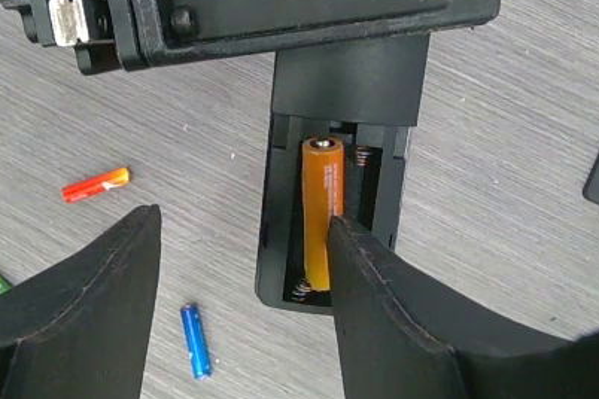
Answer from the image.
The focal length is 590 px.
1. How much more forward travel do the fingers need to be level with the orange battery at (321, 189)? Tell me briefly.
Roughly 0.6 cm ahead of the tips.
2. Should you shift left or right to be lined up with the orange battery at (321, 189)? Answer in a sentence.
For the orange battery at (321, 189), it's right.
